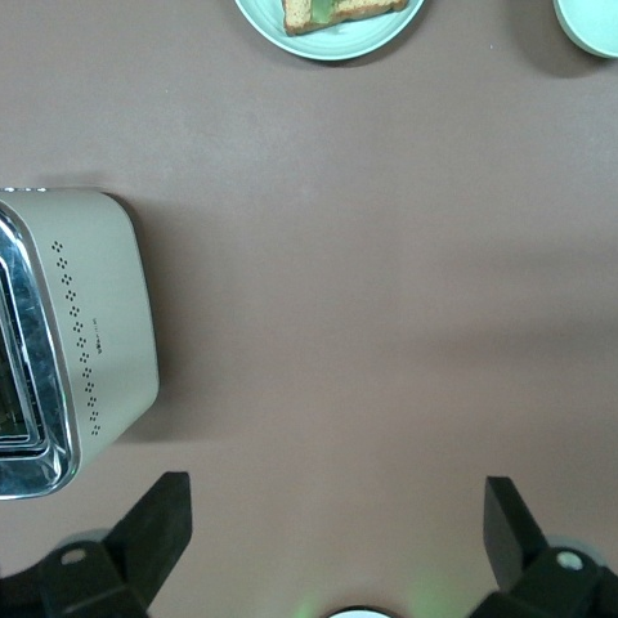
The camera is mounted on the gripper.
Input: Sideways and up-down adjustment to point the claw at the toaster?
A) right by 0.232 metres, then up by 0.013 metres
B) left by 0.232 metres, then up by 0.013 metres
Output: B
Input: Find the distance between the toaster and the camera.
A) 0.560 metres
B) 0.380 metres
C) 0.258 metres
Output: B
